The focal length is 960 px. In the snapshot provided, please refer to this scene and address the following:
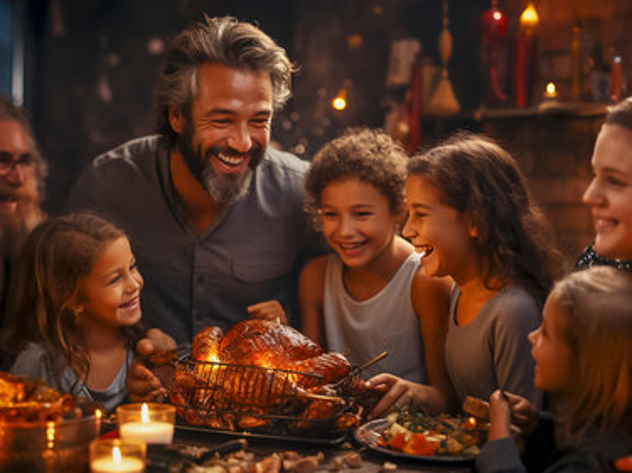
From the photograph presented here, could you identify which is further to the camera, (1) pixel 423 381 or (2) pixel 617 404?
(1) pixel 423 381

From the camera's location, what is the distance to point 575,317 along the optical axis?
2331 millimetres

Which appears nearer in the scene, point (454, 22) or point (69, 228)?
point (69, 228)

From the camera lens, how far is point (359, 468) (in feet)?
7.59

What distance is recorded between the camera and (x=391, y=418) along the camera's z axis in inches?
103

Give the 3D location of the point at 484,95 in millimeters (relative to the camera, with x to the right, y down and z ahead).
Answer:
(966, -814, 5633)

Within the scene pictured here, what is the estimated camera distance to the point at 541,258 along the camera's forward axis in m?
3.13

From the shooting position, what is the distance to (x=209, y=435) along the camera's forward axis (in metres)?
2.54

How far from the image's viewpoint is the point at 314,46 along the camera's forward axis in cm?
681

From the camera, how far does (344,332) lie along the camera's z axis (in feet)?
11.2

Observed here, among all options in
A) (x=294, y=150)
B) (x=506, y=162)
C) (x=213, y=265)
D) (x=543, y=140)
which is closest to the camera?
(x=506, y=162)

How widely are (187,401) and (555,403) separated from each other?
3.18 ft

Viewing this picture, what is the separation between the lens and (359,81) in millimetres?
6651

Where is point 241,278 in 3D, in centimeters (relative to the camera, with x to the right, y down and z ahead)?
(-30, 17, 386)

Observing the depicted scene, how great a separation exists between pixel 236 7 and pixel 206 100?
3512mm

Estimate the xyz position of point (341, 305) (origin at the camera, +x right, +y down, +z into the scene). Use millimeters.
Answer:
(89, 247, 3458)

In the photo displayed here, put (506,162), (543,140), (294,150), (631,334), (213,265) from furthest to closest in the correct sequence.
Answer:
(294,150) → (543,140) → (213,265) → (506,162) → (631,334)

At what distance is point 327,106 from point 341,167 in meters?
3.44

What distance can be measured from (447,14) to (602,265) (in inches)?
144

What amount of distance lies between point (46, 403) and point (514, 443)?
1092 mm

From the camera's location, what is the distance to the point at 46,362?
3075 mm

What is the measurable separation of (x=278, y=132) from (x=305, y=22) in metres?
0.81
